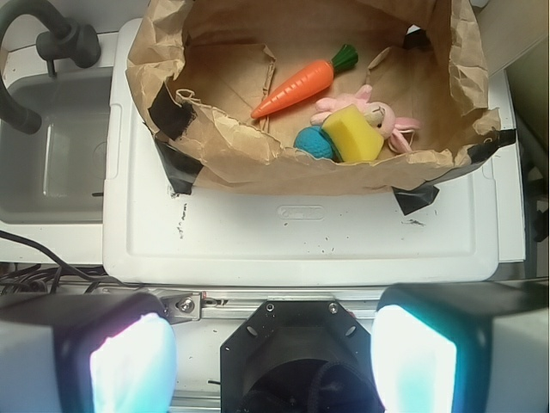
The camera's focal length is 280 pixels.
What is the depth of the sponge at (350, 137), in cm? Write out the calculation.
True span ≈ 3.5 cm
Endpoints: (336, 147), (369, 125)
Span in the image = √((369 - 336)² + (147 - 125)²) = 40 px
Distance = focal length × true span / span in the image = 280 × 3.5 / 40 = 24.5 cm
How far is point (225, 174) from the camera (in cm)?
18.7
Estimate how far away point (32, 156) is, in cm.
31.3
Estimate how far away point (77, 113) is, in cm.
31.2
